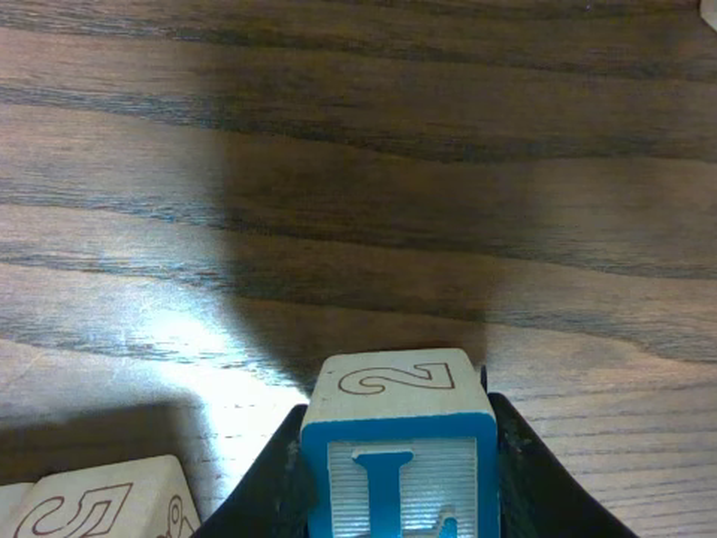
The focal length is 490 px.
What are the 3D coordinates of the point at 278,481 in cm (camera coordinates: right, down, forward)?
(-1.1, 2.9, 6.7)

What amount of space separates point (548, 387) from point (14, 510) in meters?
0.116

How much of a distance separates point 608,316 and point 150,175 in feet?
0.319

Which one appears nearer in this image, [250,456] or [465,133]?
[465,133]

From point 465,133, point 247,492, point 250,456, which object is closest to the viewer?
point 247,492

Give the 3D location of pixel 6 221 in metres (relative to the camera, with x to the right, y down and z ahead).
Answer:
(-0.063, -0.009, 0.090)

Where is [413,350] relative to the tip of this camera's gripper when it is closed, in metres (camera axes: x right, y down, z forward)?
(0.006, -0.017, 0.007)

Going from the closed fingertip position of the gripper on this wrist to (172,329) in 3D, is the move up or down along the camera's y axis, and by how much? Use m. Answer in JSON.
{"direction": "up", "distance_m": 0.022}

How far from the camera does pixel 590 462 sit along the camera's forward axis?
11.6 centimetres

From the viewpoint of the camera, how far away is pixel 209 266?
9.5cm

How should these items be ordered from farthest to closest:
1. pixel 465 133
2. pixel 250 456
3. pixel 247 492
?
1. pixel 250 456
2. pixel 465 133
3. pixel 247 492

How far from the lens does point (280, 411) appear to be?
0.107 m

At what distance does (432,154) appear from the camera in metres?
0.090

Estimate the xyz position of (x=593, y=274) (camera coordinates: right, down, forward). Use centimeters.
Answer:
(5.0, 0.1, 9.9)

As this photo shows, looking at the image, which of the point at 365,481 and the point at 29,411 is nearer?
the point at 365,481

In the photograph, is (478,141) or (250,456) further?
(250,456)

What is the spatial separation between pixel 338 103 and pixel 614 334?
0.253 feet

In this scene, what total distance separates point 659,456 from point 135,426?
12.4 centimetres

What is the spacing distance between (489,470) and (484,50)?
0.235 ft

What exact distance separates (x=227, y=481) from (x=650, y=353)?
10.1 centimetres

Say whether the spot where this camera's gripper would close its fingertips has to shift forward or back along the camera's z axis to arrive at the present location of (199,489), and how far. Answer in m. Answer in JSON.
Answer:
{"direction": "forward", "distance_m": 0.017}

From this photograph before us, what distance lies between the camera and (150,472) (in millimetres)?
104

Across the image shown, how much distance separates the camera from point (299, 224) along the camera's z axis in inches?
3.67

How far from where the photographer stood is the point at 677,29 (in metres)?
0.084

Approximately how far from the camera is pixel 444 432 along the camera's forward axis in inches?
3.01

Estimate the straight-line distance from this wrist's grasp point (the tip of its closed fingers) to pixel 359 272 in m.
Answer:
0.034

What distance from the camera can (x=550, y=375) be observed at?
10.7cm
